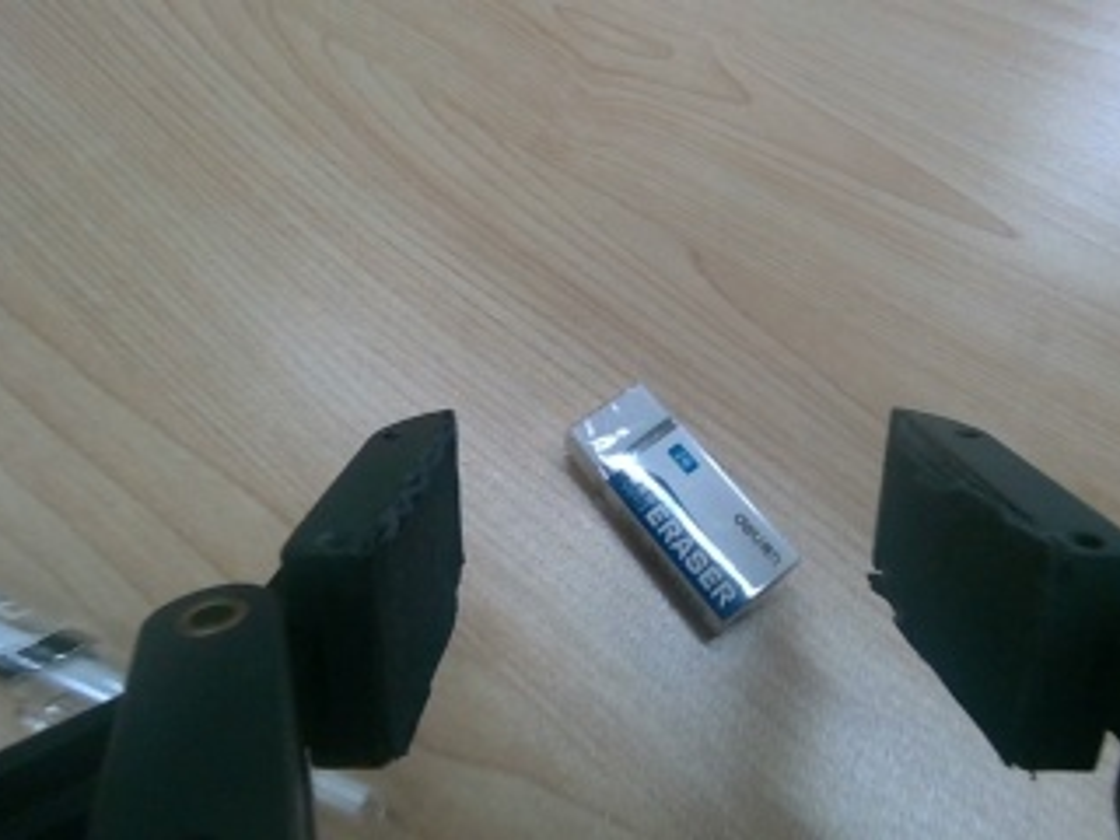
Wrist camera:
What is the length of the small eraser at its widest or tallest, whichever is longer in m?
0.043
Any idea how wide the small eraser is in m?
0.018
